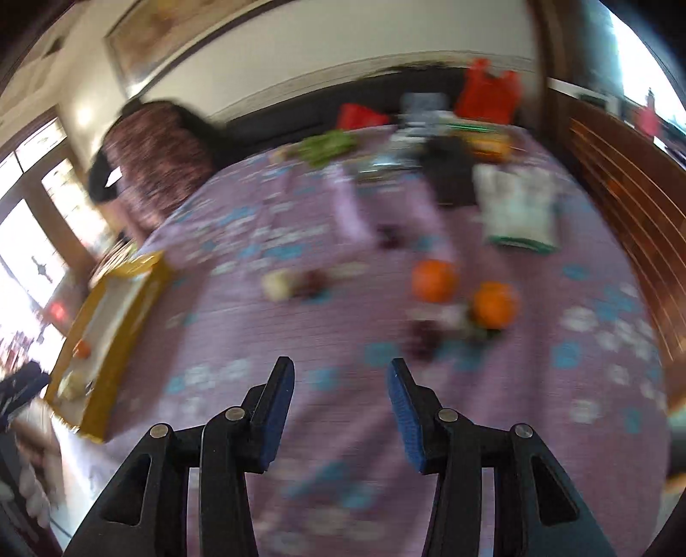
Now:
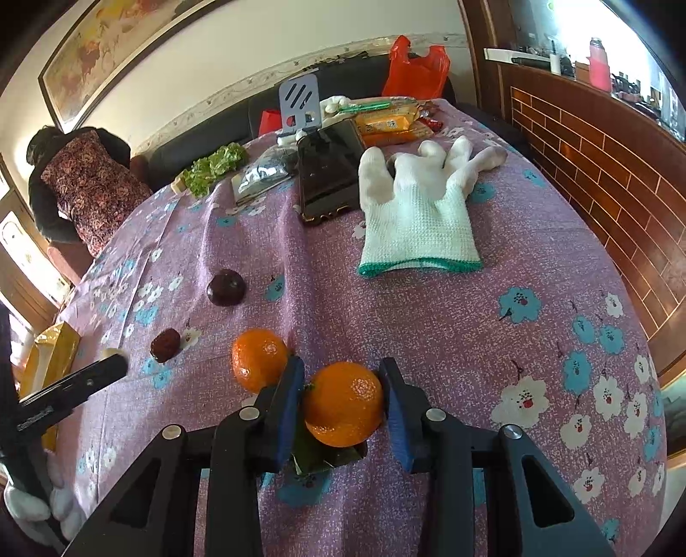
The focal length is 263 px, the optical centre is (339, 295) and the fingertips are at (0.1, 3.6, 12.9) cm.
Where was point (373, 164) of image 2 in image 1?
[490, 176]
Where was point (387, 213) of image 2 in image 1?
[504, 210]
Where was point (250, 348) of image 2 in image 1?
[436, 272]
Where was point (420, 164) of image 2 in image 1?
[521, 184]
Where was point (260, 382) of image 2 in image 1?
[443, 295]
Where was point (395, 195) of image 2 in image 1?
[508, 200]
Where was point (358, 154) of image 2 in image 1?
[470, 165]
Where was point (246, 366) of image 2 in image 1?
[435, 282]
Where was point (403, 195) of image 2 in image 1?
[514, 201]
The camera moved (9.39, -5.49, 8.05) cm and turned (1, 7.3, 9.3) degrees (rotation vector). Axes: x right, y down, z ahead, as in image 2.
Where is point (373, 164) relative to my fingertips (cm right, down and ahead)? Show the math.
Match in image 1: (490, 176)
Lens distortion: too large to triangulate
Depth by eye ≈ 19.0 cm
Right of the camera ≈ 2.7 cm
Down from the camera ≈ -10.5 cm
From the fingertips = (right, down, depth) - fingertips = (2.7, -10.5, 19.0) - (0.1, 3.6, 12.9) = (2.6, -14.1, 6.1) cm
If I closed now, would that point be between the fingertips? no
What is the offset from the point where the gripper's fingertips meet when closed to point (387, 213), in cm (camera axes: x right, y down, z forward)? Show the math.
Match in image 1: (504, 210)
Lens distortion: too large to triangulate
Depth by eye ≈ 15.9 cm
Right of the camera ≈ 3.1 cm
Down from the camera ≈ -5.2 cm
From the fingertips = (right, down, depth) - fingertips = (3.1, -5.2, 15.9) - (0.1, 3.6, 12.9) = (3.0, -8.8, 3.0) cm
If I closed now, would that point be between the fingertips? no
